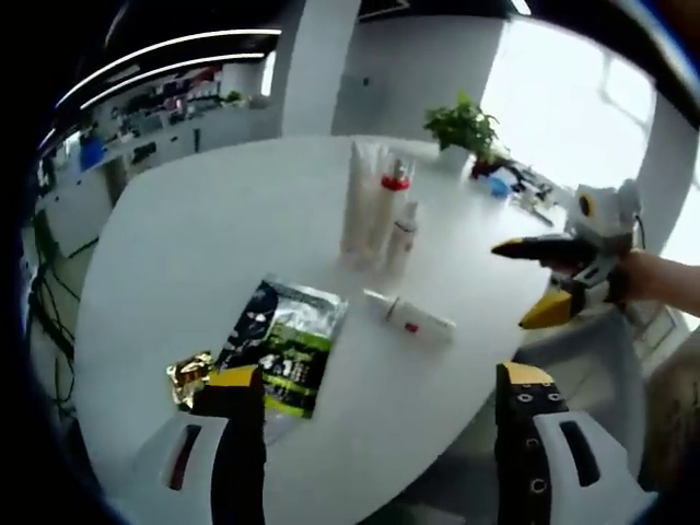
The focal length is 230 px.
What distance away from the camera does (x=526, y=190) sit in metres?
0.976

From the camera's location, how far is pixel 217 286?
0.261 m

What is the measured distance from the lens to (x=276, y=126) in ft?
3.077

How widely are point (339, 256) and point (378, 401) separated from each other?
22.2 cm

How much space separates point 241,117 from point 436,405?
130.0 cm

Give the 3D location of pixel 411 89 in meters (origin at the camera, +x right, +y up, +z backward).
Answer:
(0.454, 2.137, -2.119)

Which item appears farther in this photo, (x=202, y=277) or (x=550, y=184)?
(x=550, y=184)

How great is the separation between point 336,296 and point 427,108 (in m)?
2.716

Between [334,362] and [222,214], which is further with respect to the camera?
[222,214]

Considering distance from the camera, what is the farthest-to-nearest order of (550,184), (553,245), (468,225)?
(550,184)
(468,225)
(553,245)

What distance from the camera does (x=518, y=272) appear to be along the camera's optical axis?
1.406 feet

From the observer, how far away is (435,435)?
18.2cm

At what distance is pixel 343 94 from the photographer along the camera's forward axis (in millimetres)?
2661

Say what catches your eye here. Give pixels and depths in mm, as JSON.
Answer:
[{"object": "green potted plant", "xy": [464, 124], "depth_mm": 806}, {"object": "round white tabletop", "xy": [186, 252], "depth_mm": 289}, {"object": "small gold wrapper", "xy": [190, 372], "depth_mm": 169}]

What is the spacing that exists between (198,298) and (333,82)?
116.48 inches

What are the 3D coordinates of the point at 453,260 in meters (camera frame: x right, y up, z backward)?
(0.146, 0.015, -0.407)

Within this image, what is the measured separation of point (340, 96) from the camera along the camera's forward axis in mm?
2699

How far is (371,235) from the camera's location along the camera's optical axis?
1.094 ft
